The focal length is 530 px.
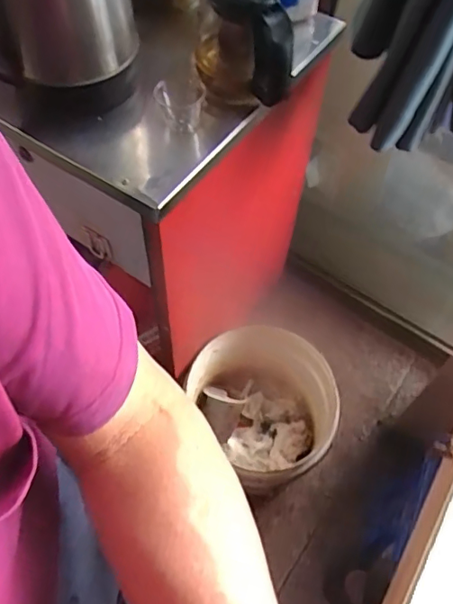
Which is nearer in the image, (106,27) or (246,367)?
(106,27)

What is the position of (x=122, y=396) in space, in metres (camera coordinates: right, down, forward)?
(-0.061, 0.054, 0.313)

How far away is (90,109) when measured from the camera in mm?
609

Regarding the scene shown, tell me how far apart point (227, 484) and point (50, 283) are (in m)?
0.16

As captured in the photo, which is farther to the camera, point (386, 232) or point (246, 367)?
point (386, 232)

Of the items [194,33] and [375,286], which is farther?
[375,286]

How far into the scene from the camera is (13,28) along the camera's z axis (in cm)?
54.2

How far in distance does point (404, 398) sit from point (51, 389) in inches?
41.91

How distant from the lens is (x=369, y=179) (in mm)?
1255

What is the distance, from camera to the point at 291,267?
1.38 m

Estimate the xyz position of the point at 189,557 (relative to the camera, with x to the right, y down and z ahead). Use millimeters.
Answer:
(-19, 132, 287)

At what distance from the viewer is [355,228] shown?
1406 mm

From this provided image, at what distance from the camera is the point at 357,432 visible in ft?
3.87

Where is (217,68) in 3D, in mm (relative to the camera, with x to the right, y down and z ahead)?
(-14, -357, 791)

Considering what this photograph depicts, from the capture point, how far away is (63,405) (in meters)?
0.29

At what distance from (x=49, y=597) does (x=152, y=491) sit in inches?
5.69

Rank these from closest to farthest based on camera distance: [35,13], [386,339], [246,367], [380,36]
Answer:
[35,13]
[380,36]
[246,367]
[386,339]

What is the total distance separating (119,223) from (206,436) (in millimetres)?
362

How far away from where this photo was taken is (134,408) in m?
0.32

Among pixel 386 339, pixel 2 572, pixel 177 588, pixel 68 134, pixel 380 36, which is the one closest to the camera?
pixel 177 588

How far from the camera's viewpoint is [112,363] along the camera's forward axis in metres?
0.30

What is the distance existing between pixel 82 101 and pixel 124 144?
0.10 m

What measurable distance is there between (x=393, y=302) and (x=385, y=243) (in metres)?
0.20
